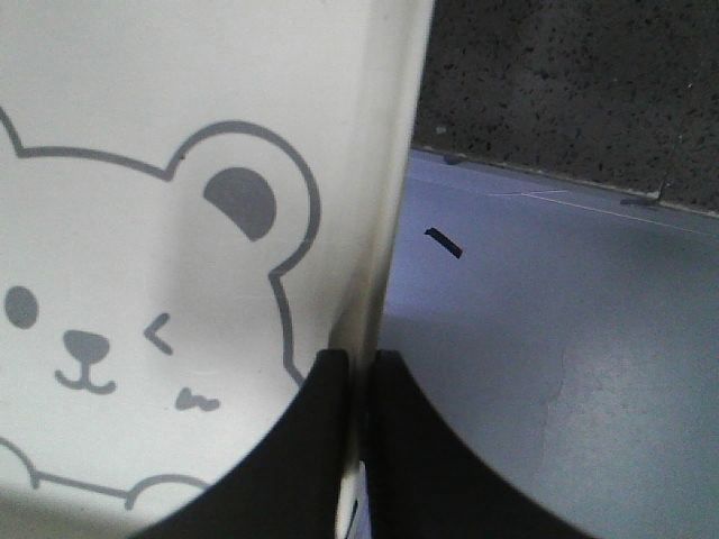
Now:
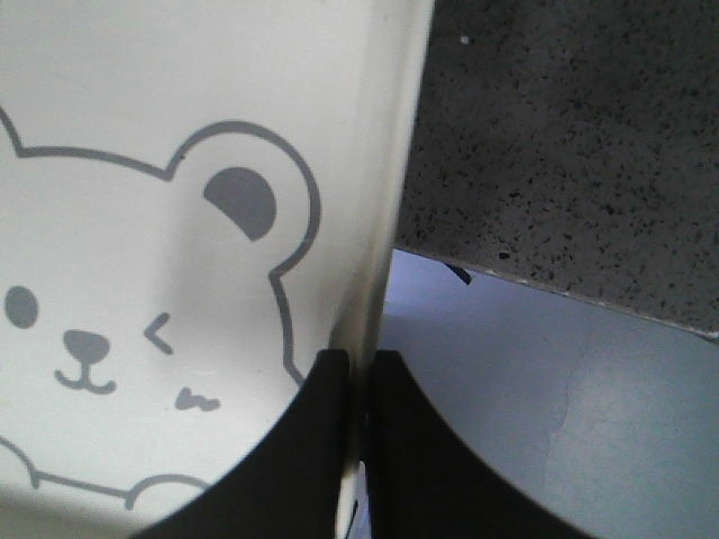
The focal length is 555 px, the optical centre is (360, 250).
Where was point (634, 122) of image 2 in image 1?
out of view
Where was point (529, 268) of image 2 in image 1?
[467, 140]
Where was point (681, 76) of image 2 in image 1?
out of view
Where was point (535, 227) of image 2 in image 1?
[470, 97]
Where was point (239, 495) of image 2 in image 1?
on the gripper
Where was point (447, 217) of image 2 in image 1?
hidden
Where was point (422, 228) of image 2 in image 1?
hidden
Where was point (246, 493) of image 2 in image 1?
on the gripper
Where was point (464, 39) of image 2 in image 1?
out of view
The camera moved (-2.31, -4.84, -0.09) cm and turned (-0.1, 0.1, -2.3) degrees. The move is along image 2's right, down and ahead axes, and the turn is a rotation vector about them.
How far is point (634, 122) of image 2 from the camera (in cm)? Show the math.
In image 1: out of view, so can't triangulate
Depth by eye ≈ 20.5 cm
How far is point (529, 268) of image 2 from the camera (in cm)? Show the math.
In image 1: (467, 140)
Lens distortion: small
Corrected for the turn = (467, 140) rotated by (0.1, -0.1, 2.3) degrees = (470, 143)
Shift in y = 143 - 268 = -125 px
Pixels from centre = 143 - 250 = -107 px
Depth = (focal length * move down - pixels from centre * move ahead) / shift = (555 * (-4.84) - (-107) * (-0.09)) / (-125) = (-2686.2 - 9.63) / (-125) = -2695.83 / (-125) = 21.6 cm
